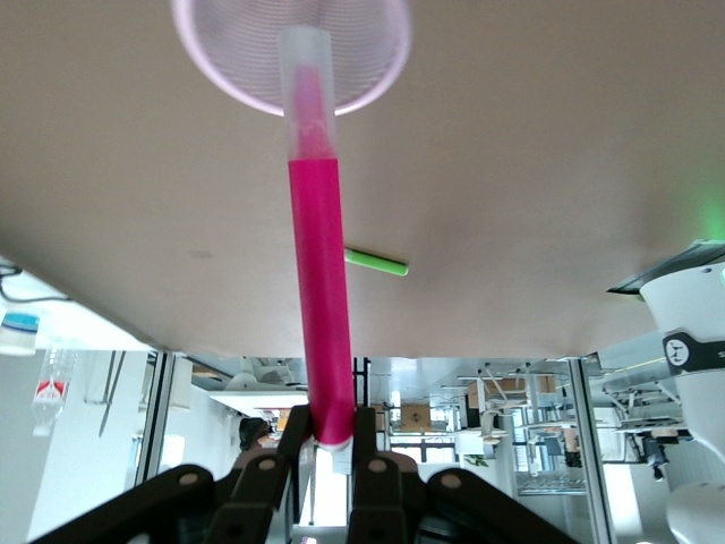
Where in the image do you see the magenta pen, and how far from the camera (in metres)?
(317, 262), 0.136 metres

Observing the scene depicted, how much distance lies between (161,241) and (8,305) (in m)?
0.463

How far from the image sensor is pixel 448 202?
1.527 feet

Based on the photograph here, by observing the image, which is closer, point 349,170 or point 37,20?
point 37,20

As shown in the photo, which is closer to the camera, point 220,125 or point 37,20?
point 37,20

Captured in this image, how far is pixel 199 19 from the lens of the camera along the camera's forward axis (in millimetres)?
169

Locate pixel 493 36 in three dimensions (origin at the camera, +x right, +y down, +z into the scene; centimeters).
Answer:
(8.2, -15.2, 27.9)

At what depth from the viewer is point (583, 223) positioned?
0.506 metres

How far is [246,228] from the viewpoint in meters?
0.523

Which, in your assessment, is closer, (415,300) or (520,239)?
(520,239)

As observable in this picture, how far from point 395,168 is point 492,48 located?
0.144 meters

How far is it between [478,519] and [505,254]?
52.5 centimetres

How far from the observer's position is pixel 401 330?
95.0 cm

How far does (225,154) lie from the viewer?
0.393 meters

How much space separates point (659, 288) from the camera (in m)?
0.644

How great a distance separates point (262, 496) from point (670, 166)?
45.6 centimetres

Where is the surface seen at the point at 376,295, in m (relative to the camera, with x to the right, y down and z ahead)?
(0.019, 0.036, 0.743)

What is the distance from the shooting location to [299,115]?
5.00 inches
